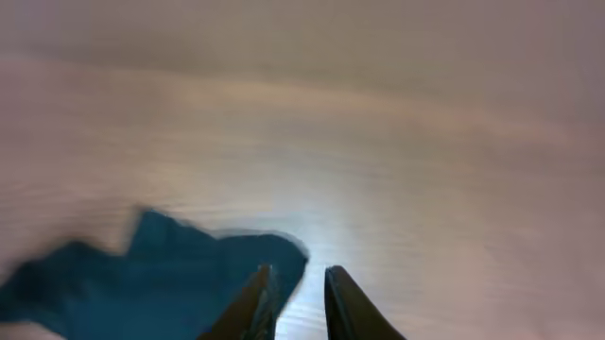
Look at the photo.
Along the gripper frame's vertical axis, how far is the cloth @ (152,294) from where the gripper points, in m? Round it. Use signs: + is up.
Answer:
-0.23
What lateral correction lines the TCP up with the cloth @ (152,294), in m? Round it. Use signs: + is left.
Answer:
0.19
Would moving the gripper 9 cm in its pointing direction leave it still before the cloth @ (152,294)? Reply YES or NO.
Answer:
YES
